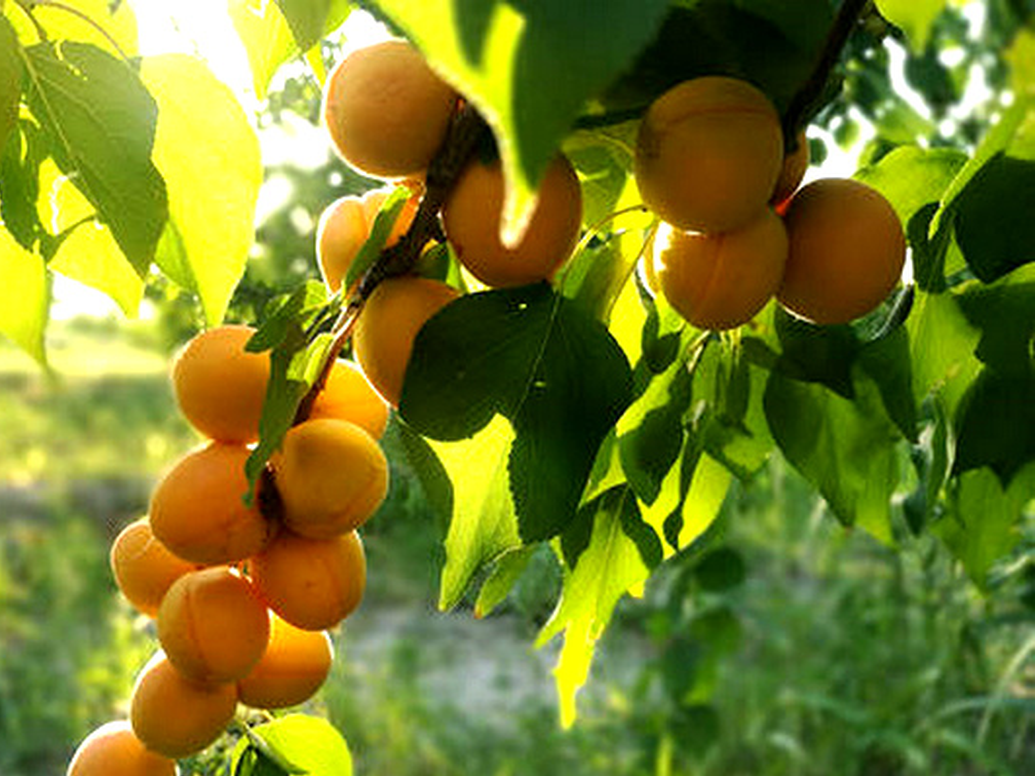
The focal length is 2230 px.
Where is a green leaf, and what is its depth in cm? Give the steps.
Pixel: (203, 180)
Opposite edges: (190, 57), (219, 322)
Apparent size = sqrt((219 - 190)^2 + (322 - 57)^2) = 267 px
Actual size: about 8.5 cm
Depth = focal length * actual size / apparent size = 2230 * 8.5 / 267 = 71.0 cm
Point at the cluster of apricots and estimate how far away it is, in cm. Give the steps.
Pixel: (755, 215)
Opposite edges: (642, 123), (874, 307)
Apparent size = sqrt((874 - 642)^2 + (307 - 123)^2) = 296 px
Actual size: about 8.3 cm
Depth = focal length * actual size / apparent size = 2230 * 8.3 / 296 = 62.5 cm
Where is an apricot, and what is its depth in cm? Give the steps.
Pixel: (708, 155)
Opposite edges: (675, 225), (745, 82)
Apparent size = sqrt((745 - 675)^2 + (225 - 82)^2) = 159 px
Actual size: about 4.3 cm
Depth = focal length * actual size / apparent size = 2230 * 4.3 / 159 = 60.3 cm
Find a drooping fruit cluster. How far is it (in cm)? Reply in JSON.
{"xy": [230, 578], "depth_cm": 69.7}
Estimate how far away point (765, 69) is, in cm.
64.0
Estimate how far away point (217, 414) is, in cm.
67.5
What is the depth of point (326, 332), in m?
0.671
